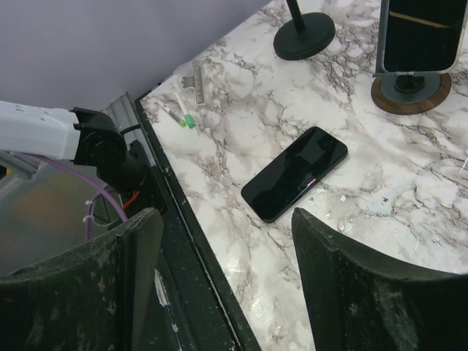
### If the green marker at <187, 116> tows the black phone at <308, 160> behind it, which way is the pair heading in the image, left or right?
Left

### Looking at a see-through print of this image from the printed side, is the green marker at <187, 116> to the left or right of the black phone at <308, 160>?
Left

